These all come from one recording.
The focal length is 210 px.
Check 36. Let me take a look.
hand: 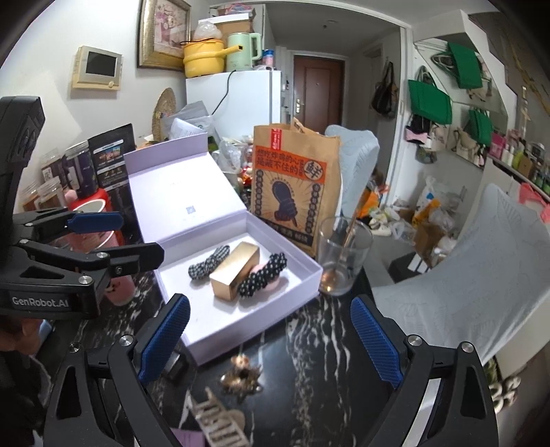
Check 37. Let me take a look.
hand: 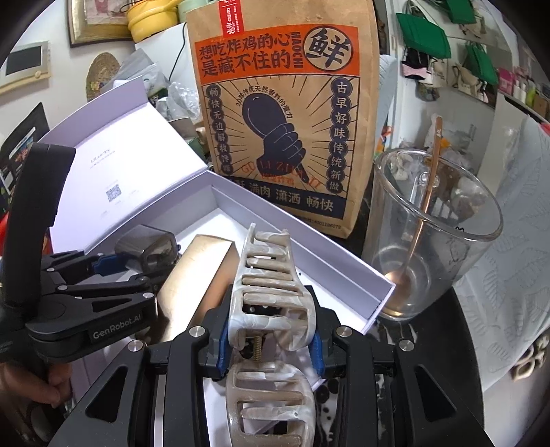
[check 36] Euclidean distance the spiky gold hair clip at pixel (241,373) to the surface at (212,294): 15 centimeters
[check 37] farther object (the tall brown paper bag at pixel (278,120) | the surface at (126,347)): The tall brown paper bag at pixel (278,120)
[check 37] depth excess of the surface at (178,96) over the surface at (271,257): 19 centimeters
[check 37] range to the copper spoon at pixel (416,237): 8 centimeters
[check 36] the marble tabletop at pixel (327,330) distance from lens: 28 centimeters
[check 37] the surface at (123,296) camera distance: 10 centimeters
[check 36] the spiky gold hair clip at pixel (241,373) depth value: 21 centimeters
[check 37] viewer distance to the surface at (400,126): 140 centimeters
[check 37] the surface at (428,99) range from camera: 114 centimeters
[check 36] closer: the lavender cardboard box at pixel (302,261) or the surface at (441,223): The lavender cardboard box at pixel (302,261)
